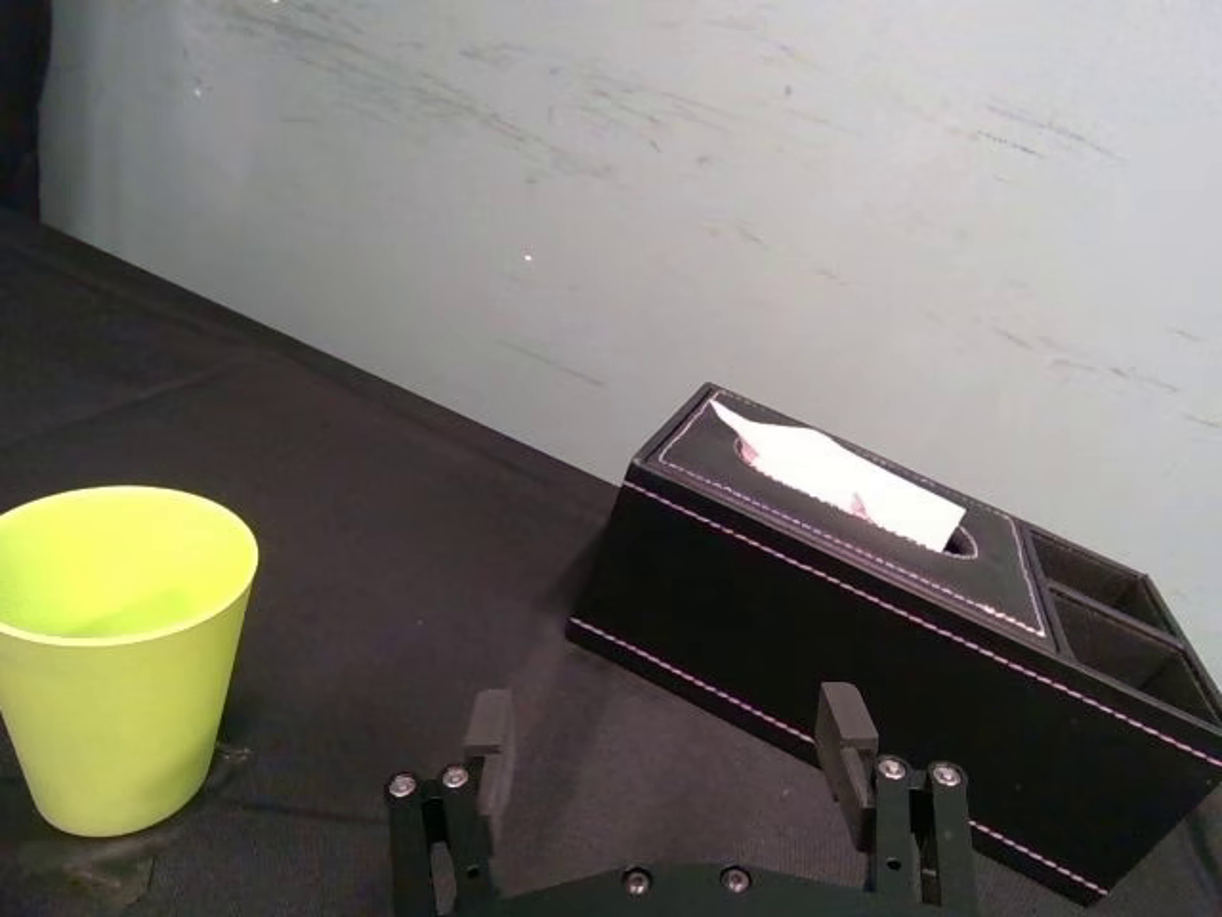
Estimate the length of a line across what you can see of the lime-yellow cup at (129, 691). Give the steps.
True size: about 9.6 cm
Endpoints: (129, 486), (129, 831)
Size in the image = 831 - 486 = 345 px
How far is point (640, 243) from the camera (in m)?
0.675
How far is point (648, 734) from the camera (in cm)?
30.6
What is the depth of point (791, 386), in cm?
67.5
